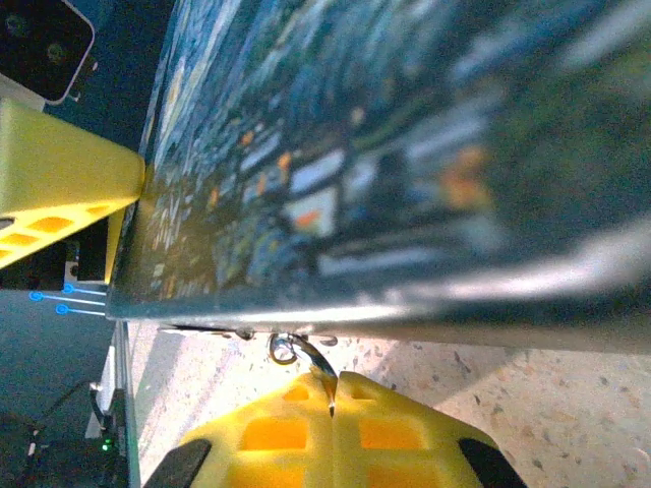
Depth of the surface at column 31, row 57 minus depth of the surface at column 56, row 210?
5.4 centimetres

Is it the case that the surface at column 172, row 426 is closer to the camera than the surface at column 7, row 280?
No

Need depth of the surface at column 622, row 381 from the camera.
7.2 centimetres

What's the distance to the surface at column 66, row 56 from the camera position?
18.0 centimetres

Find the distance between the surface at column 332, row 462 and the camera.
5.8 centimetres

